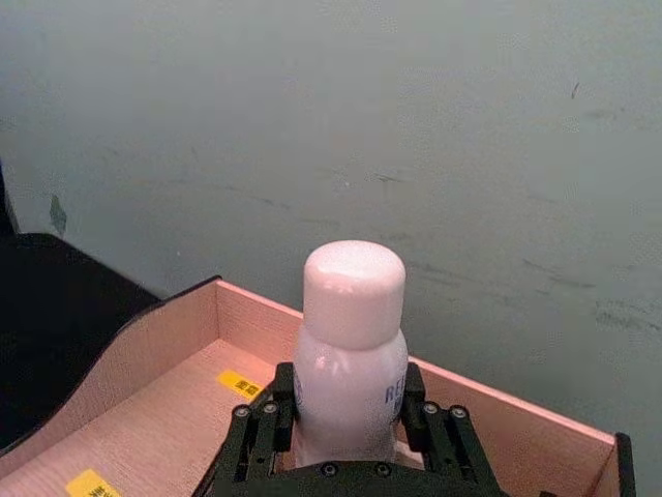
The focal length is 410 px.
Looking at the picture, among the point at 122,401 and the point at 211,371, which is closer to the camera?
the point at 122,401

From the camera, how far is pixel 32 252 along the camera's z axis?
2.178 ft

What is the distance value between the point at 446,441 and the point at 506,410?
11.1 cm

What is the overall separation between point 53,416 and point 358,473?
0.216 m

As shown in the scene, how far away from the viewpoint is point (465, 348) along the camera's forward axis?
30.4 cm

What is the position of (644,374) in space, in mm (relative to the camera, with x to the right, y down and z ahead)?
(186, 74, 237)

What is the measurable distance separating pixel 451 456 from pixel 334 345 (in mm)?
47

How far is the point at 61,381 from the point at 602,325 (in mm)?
470

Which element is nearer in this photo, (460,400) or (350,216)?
(460,400)

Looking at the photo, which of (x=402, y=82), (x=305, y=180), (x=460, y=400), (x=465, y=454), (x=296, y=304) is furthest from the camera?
(x=296, y=304)

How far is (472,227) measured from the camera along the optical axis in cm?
27.3

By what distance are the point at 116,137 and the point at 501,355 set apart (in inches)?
19.58

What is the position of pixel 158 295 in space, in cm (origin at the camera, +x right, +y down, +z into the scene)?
(-23.8, 6.6, 56.9)

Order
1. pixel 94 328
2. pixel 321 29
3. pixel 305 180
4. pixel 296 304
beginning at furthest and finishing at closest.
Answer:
pixel 94 328, pixel 296 304, pixel 305 180, pixel 321 29

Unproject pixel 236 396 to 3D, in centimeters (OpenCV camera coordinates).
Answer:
(-6.4, 10.2, 28.2)

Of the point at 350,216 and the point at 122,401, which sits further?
the point at 350,216

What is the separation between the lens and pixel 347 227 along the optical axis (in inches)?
13.21

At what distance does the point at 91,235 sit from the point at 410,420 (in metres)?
0.655

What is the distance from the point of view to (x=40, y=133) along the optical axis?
63.9cm

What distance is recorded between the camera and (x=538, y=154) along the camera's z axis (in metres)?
0.235

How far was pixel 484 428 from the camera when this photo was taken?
22.7 centimetres

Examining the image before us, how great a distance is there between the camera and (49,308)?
0.521 meters

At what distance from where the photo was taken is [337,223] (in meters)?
0.340
